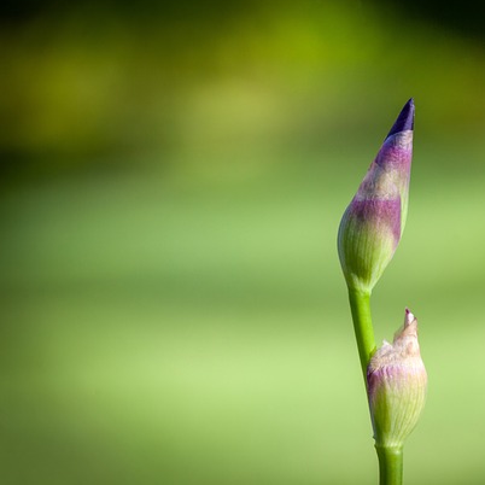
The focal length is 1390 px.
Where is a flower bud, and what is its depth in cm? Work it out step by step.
Position in the image: (377, 210)
Edge pixels: (352, 287), (410, 99)
Size in pixels = sqrt((410 - 352)^2 + (287 - 99)^2) = 197 px
Physical size ≈ 6.2 cm
Distance = focal length * physical size / size in pixels = 1390 * 6.2 / 197 = 43.7 cm
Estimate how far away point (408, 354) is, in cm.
43.0
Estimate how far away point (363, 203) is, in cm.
43.7
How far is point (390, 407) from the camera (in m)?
0.432
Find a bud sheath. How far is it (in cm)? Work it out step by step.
Position in the image: (397, 386)
Edge pixels: (389, 446), (407, 310)
Size in pixels = sqrt((407 - 389)^2 + (446 - 310)^2) = 137 px
Physical size ≈ 4.3 cm
Distance = focal length * physical size / size in pixels = 1390 * 4.3 / 137 = 43.6 cm
